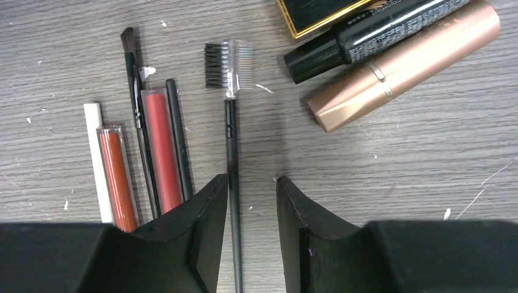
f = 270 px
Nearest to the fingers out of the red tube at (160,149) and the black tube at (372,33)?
the red tube
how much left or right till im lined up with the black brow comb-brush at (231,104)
1.0 cm left
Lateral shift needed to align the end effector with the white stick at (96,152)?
9.1 cm left
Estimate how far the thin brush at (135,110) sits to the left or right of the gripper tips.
6.2 cm left
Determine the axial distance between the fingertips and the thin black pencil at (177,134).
2.0 cm
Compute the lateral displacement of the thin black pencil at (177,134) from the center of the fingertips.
4.1 cm left
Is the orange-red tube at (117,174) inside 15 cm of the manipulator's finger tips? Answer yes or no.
yes
